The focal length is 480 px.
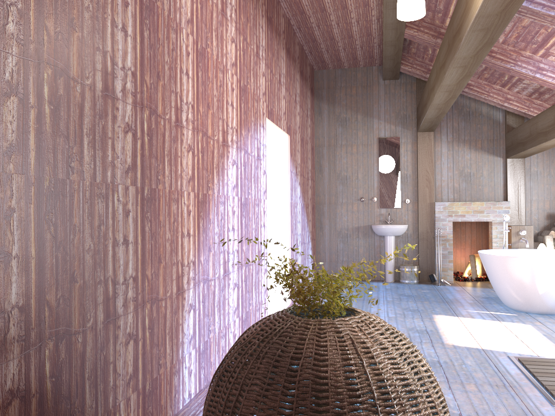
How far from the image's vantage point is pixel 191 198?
3033mm

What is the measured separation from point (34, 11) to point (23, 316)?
41.5 inches

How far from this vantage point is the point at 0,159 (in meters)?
1.52

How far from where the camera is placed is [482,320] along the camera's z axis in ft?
16.5

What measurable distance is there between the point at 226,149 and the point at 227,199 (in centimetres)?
39

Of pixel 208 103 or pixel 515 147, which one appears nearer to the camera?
pixel 208 103

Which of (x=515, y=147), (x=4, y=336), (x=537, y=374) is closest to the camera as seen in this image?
(x=4, y=336)

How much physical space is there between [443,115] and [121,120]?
17.3 feet

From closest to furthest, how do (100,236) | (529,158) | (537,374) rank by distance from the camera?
(100,236), (537,374), (529,158)

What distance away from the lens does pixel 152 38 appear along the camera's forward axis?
2541 mm

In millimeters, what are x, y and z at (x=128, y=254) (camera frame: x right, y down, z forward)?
(-708, 220, 2280)

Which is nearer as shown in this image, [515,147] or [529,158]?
[515,147]

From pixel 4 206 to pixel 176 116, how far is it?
1.43m

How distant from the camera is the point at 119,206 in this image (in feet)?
7.25

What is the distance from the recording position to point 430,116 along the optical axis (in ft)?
21.6

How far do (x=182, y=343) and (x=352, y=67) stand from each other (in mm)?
6510

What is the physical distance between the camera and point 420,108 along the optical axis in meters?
7.31

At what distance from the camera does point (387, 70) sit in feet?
24.8

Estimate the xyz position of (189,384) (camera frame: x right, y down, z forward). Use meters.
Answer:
(-0.54, 1.09, 2.97)

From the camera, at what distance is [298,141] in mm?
6830

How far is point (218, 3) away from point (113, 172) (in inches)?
78.0

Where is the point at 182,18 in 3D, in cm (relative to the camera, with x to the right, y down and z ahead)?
(-58, -116, 294)

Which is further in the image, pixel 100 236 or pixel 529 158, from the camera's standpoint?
pixel 529 158
